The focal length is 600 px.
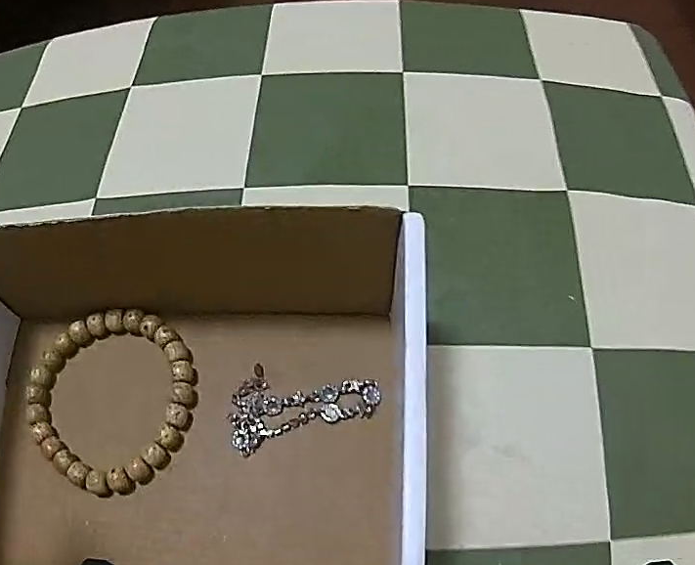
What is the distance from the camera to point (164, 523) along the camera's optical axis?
20.8 centimetres

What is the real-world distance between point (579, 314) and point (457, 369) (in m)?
0.061

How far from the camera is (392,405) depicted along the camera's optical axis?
0.228m

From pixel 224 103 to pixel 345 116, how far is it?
66 mm

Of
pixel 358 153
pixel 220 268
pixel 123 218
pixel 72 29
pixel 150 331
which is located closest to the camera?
pixel 123 218

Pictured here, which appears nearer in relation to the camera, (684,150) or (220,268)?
(220,268)

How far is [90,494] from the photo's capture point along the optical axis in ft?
0.702

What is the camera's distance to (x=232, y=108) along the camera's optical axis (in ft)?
1.009

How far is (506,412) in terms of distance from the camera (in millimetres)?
226

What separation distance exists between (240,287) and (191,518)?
90 millimetres

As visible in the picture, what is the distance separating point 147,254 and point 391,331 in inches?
3.95

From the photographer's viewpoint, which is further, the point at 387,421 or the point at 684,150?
the point at 684,150

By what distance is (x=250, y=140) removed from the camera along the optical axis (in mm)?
296

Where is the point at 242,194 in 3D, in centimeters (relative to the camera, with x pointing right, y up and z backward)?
(-4.9, 4.2, -28.0)

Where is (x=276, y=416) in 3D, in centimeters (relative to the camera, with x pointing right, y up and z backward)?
(-2.8, -5.1, -22.7)

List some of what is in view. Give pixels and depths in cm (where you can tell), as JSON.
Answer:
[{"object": "checkered table", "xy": [479, 140], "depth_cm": 29.2}, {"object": "cardboard box", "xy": [186, 257], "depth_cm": 21.2}, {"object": "bead bracelet", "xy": [110, 402]}]

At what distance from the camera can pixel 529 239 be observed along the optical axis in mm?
264

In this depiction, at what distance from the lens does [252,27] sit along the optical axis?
1.119ft
